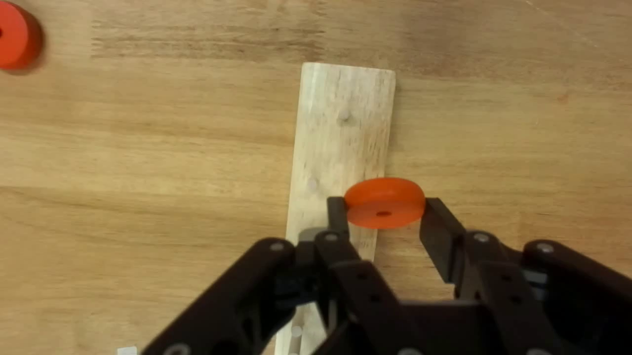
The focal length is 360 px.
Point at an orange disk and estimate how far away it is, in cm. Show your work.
Pixel: (385, 192)
Edges: (344, 203), (425, 203)
Span in pixels = 425 - 344 = 81 px
True span ≈ 3.6 cm
Distance = focal length · true span / span in pixels = 360 · 3.6 / 81 = 16.0 cm
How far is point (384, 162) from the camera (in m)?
0.211
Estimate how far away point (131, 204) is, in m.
0.222
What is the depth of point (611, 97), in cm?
21.8
